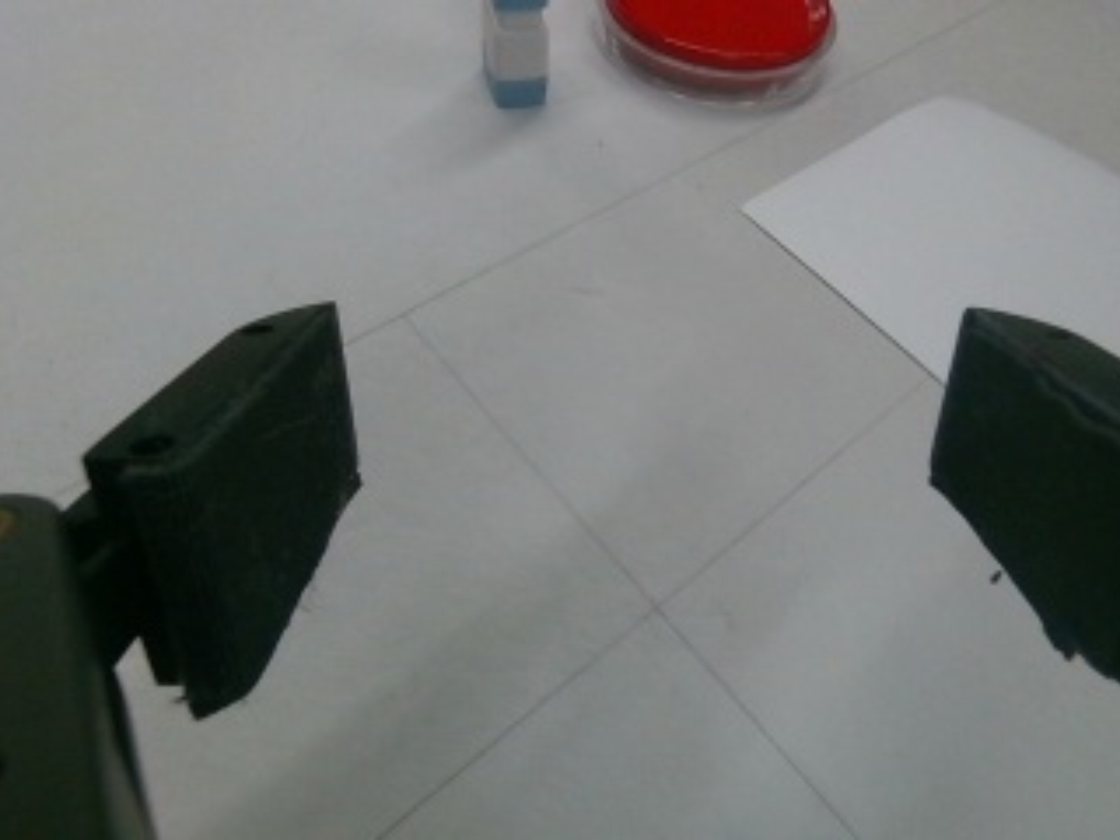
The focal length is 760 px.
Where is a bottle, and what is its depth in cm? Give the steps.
Position in the image: (512, 54)
Endpoints: (484, 54), (547, 54)
Size in pixels = 547 - 484 = 63 px
Physical size ≈ 1.8 cm
Depth = focal length · physical size / size in pixels = 760 · 1.8 / 63 = 21.7 cm
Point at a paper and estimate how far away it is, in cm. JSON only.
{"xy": [1048, 229], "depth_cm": 22.0}
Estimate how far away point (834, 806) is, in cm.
13.6
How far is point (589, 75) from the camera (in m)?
0.240
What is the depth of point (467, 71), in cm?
23.4
